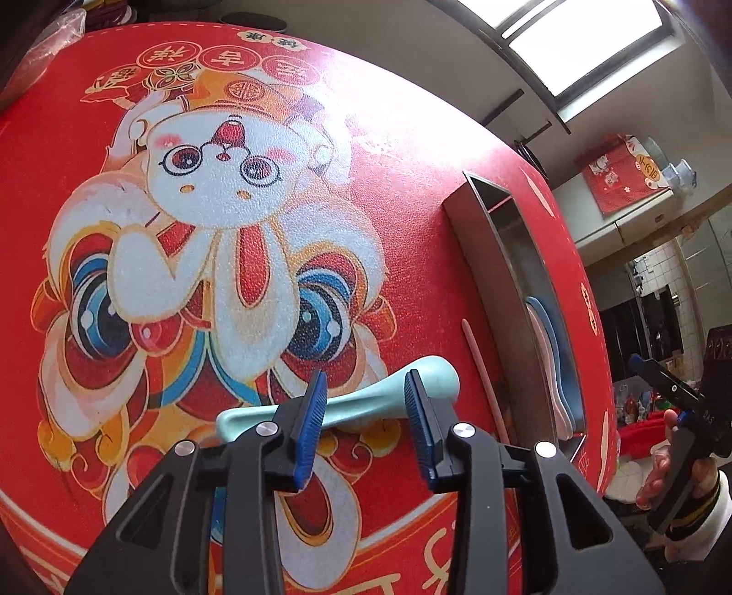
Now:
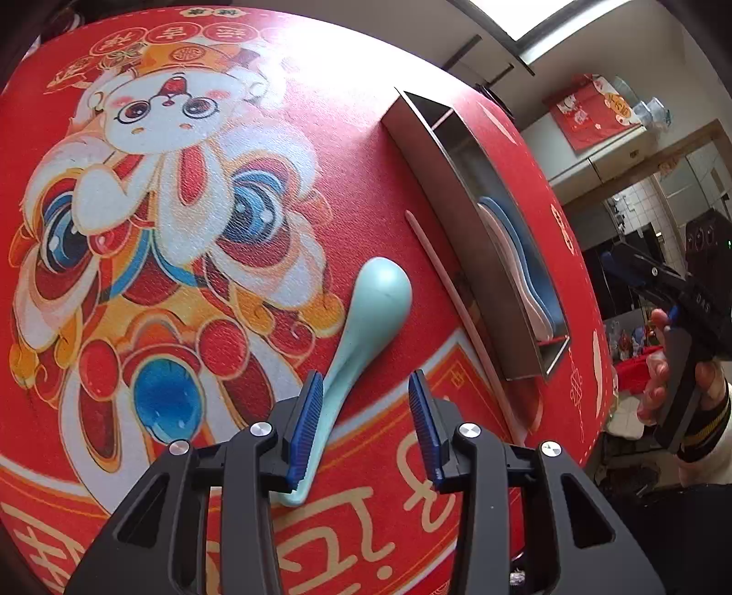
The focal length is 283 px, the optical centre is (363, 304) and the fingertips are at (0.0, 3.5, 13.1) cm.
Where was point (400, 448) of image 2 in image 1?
[428, 543]
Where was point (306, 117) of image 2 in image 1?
[372, 199]
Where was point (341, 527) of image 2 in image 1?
out of view
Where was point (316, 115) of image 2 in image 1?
[383, 197]
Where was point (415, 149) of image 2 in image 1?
[474, 243]
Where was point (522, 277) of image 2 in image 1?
[555, 382]
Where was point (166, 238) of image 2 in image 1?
[224, 345]
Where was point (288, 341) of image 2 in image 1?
[348, 461]
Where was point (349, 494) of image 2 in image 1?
[380, 580]
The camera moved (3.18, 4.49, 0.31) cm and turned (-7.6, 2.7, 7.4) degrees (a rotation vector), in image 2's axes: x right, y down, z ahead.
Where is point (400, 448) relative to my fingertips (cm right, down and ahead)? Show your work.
Same point in image 1: (428, 543)
Lens distortion: too large to triangulate
Estimated depth ≈ 14.5 cm
Right of the camera ≈ 2.1 cm
Down from the camera ≈ 8.2 cm
From the fingertips = (right, down, depth) - fingertips = (2.1, 8.2, 14.5) - (0.0, 3.5, 13.1) = (2.1, 4.7, 1.4) cm
Would closing now pinch that exact spot? no
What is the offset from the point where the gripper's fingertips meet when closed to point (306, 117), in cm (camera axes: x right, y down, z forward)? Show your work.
Same point in image 1: (372, 199)
Lens distortion: too large to triangulate
Estimated depth ≈ 18.6 cm
Right of the camera ≈ -4.6 cm
Down from the camera ≈ -14.9 cm
From the fingertips = (right, down, depth) - fingertips = (-4.6, -14.9, 18.6) - (0.0, 3.5, 13.1) = (-4.6, -18.4, 5.5) cm
Would closing now pinch that exact spot? no
